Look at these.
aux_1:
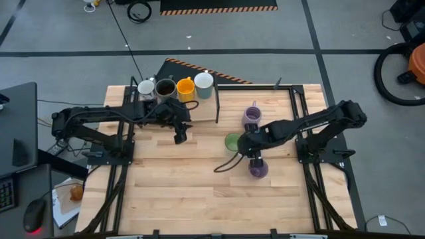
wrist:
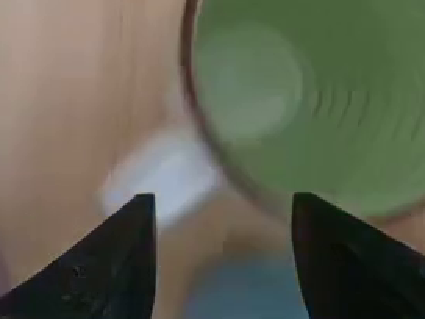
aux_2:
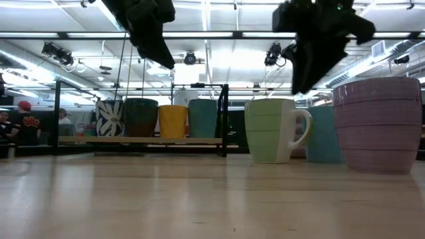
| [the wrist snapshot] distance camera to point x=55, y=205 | 0.213 m. |
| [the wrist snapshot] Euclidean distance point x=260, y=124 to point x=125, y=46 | 0.068 m. |
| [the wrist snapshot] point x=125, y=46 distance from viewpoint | 0.217 m. |
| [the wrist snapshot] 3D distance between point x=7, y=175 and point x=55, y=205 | 0.024 m. |
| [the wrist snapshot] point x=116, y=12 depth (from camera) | 0.215 m. |
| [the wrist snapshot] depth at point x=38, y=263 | 0.213 m. |
